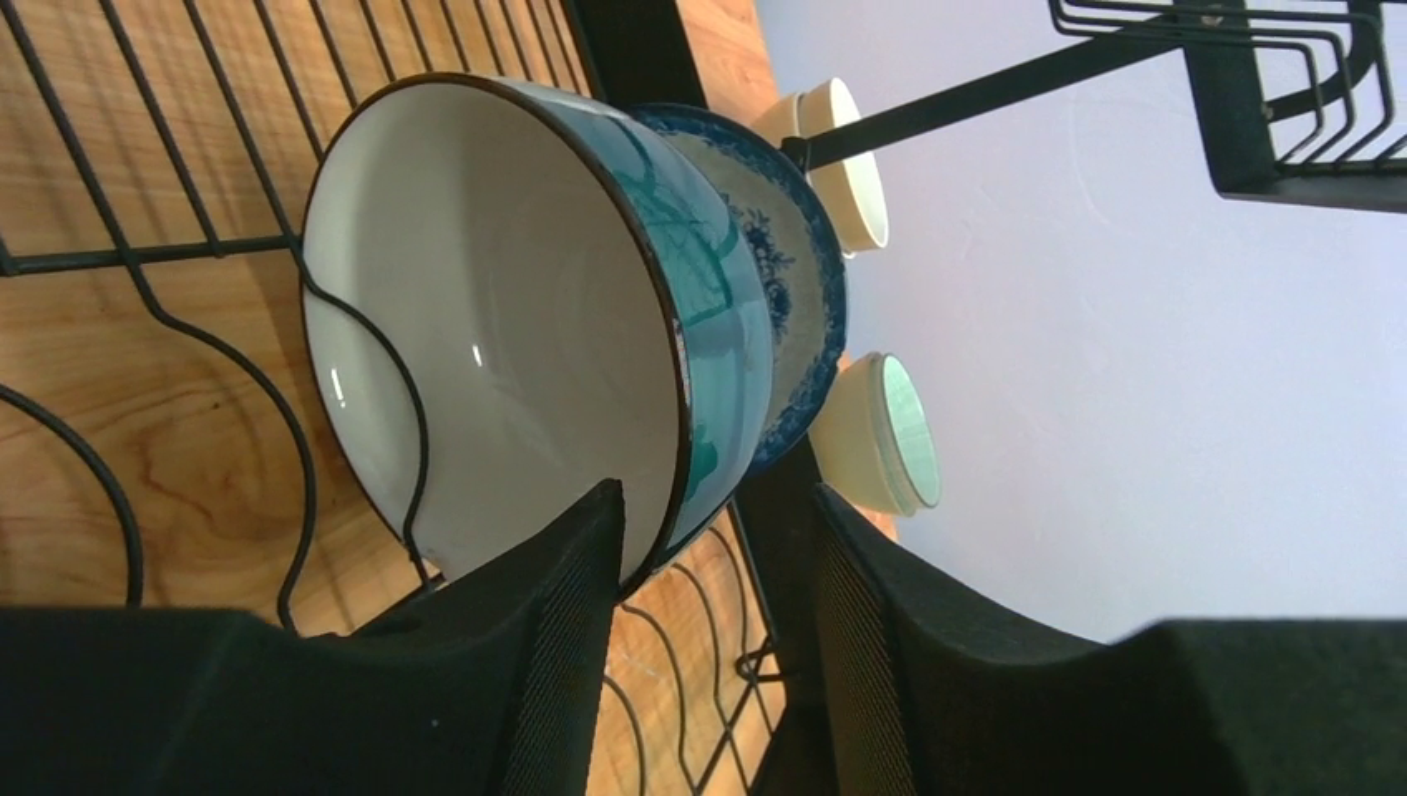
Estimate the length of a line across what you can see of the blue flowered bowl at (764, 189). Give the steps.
Real span: about 9.5 cm
Edges: (713, 113), (814, 417)
Span in the image = sqrt((814 - 713)^2 + (417 - 113)^2) = 320 px
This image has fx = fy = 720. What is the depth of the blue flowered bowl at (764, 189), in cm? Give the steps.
Depth = focal length * real span / span in the image = 720 * 9.5 / 320 = 21.4 cm
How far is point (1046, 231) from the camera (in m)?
0.652
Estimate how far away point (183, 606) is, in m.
0.156
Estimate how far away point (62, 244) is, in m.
0.145
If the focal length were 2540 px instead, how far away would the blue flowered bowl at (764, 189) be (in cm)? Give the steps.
Depth = focal length * real span / span in the image = 2540 * 9.5 / 320 = 75.4 cm
